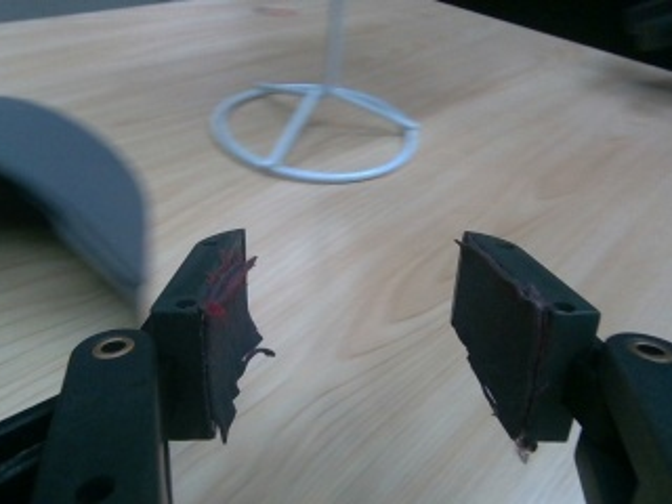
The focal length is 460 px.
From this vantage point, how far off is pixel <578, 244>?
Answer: roughly 25.4 centimetres
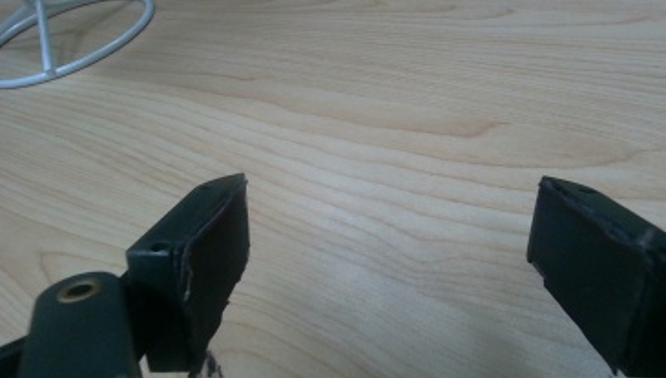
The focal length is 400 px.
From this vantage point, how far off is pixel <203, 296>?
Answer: roughly 7.3 centimetres
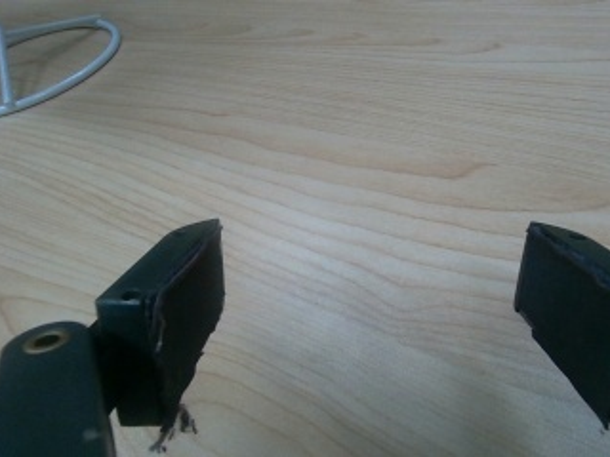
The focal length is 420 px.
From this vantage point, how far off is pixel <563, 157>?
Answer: roughly 15.8 centimetres
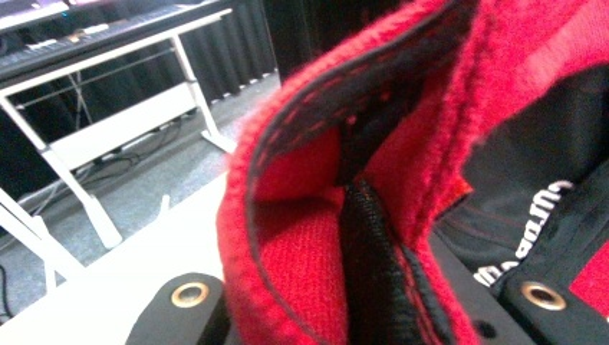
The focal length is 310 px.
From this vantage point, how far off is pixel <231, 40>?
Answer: roughly 226.3 centimetres
